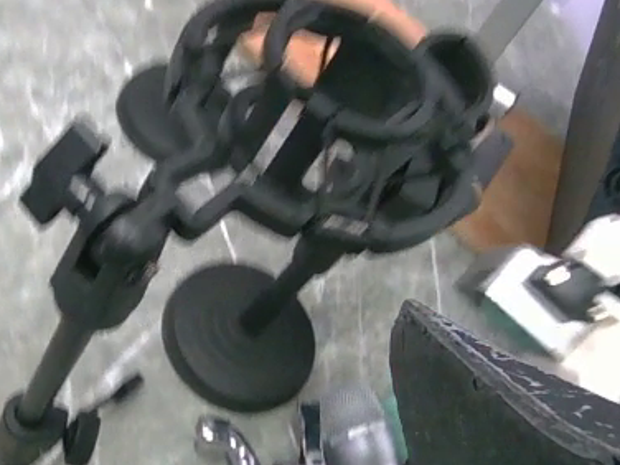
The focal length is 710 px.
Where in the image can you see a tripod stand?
[70, 319]

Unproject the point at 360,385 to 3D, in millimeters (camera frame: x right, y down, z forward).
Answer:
(31, 99, 474)

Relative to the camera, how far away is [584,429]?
0.283 feet

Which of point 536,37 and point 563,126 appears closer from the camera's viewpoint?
point 563,126

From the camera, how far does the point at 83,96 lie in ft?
1.776

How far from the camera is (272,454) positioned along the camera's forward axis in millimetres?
458

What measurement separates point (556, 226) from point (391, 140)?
485 millimetres

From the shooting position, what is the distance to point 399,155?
20.4cm

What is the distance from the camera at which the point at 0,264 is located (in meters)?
0.437

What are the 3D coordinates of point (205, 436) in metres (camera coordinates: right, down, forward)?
(-0.064, 0.124, 0.429)

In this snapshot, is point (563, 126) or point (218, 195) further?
point (563, 126)

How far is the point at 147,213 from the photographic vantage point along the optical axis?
0.513 ft

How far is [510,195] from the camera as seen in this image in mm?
708

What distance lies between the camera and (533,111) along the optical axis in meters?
0.835

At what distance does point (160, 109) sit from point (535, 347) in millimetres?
375

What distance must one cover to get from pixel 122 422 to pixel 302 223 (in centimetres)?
28.8

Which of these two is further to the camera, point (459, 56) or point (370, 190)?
point (459, 56)

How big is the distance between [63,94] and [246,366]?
0.256 metres
